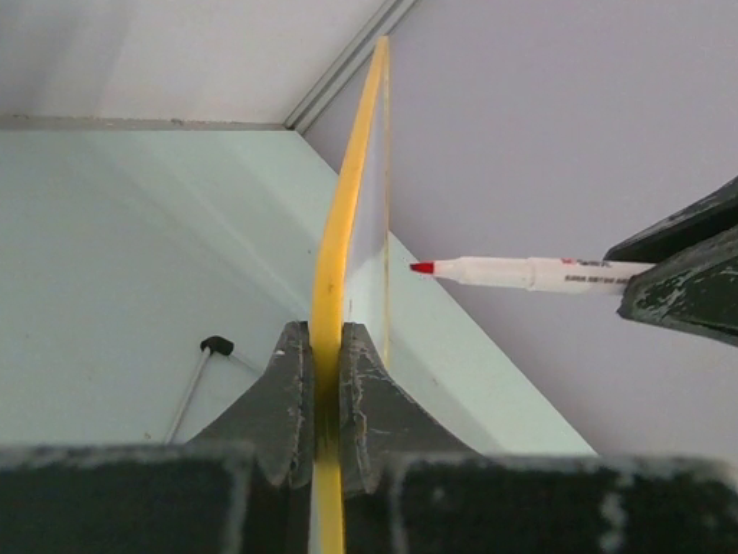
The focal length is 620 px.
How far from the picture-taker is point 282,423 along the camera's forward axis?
0.086 meters

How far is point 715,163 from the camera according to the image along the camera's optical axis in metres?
0.770

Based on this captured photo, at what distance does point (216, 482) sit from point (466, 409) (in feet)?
2.118

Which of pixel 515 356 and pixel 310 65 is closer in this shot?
pixel 310 65

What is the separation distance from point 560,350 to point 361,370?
827 millimetres

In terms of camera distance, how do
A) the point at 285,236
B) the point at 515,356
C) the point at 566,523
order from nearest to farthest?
1. the point at 566,523
2. the point at 285,236
3. the point at 515,356

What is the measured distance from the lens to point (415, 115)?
2.848ft

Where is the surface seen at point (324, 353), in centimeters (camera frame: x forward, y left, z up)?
(12.0, 0.9, -1.5)

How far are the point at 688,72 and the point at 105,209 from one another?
69.0 cm

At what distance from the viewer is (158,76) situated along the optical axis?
58.4 centimetres

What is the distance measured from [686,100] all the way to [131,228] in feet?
2.199

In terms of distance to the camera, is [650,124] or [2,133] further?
[650,124]

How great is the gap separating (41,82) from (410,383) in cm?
42.2

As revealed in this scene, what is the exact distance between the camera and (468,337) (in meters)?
0.808

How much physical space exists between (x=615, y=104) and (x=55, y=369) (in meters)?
0.719

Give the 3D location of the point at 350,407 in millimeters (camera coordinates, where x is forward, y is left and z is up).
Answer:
(94, 3, -20)

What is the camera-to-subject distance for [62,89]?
499 millimetres

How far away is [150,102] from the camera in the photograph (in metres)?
0.610

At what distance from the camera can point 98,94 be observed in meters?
0.538

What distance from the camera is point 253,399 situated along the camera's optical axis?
9.5cm

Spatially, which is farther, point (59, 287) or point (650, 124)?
point (650, 124)

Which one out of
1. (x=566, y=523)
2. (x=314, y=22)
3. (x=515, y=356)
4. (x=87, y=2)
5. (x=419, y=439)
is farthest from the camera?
(x=515, y=356)

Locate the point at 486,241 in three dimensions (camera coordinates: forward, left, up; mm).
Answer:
(880, -165, 51)
